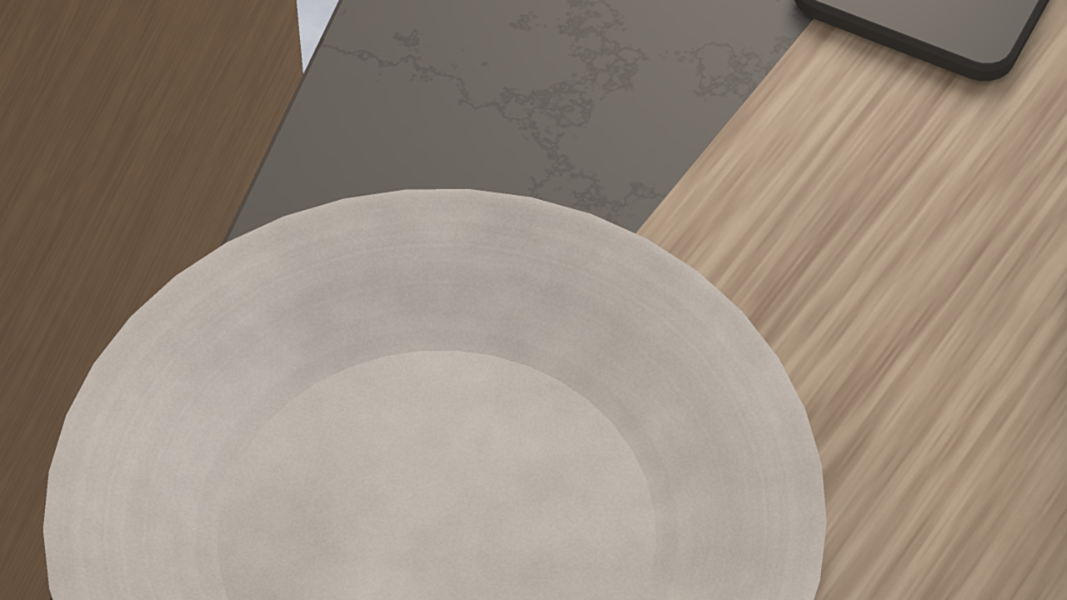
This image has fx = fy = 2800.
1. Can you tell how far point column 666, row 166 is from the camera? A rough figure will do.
0.89 m
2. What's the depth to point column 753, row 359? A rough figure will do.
0.82 m
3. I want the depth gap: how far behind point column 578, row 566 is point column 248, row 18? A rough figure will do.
0.75 m
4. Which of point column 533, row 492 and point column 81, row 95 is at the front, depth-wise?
Point column 533, row 492
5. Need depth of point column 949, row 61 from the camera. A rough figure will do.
0.91 m
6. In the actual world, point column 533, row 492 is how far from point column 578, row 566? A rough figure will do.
0.03 m
